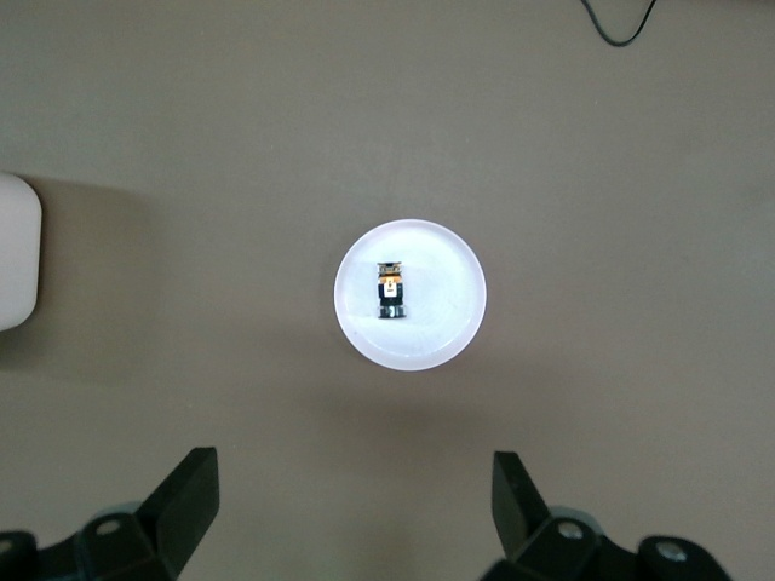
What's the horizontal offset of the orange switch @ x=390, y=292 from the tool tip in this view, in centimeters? 1.5 cm to the right.
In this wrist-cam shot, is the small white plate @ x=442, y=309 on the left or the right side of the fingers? Right.
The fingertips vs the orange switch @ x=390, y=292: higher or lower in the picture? Lower.
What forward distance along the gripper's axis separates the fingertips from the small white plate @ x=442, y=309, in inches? Around 16.5 in.
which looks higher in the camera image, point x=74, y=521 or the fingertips The fingertips.
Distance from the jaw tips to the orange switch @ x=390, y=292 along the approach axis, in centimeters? Around 40.5 cm.
